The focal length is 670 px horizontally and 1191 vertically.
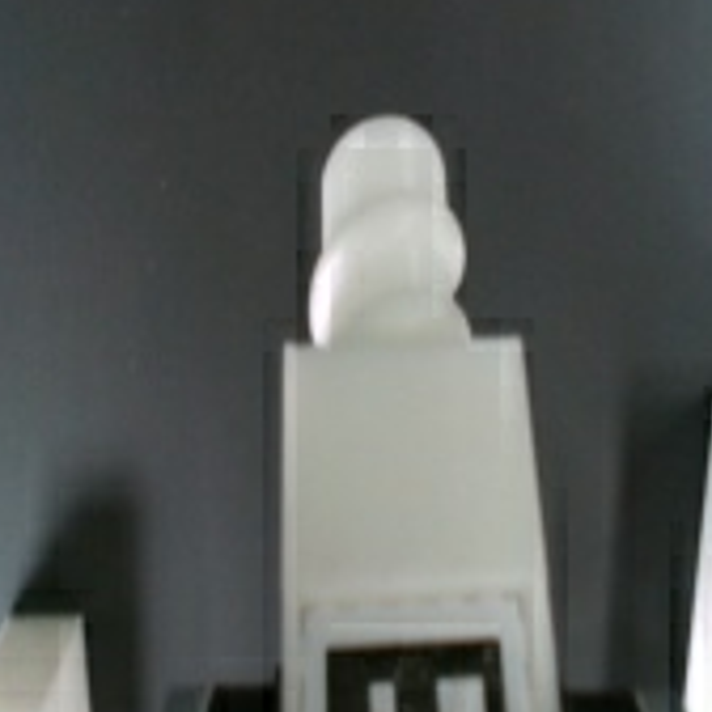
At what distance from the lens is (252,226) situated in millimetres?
170

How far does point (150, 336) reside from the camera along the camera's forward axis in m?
0.174

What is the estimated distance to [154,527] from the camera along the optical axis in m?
0.181

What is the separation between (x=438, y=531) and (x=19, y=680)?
5.29 inches

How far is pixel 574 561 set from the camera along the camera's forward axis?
185mm

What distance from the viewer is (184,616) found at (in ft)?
0.608

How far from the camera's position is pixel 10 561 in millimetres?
182

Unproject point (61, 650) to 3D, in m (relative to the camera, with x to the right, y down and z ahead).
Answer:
(-0.076, 0.043, 0.174)

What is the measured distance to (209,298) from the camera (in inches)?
6.79

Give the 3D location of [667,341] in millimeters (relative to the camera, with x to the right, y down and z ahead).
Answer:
(82, -2, 176)

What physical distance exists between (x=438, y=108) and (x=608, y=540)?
0.082m

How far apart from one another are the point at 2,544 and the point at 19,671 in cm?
2.3

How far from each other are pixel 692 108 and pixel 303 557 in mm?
139

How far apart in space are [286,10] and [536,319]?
77mm

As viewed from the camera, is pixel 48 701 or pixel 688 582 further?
pixel 688 582

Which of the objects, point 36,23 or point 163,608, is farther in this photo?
point 163,608

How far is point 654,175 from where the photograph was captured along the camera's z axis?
17.0 cm

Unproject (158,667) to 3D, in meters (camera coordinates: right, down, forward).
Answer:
(-0.055, 0.049, 0.187)

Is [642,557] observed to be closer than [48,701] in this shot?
No

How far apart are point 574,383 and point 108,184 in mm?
123

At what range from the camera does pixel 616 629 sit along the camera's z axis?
187 mm
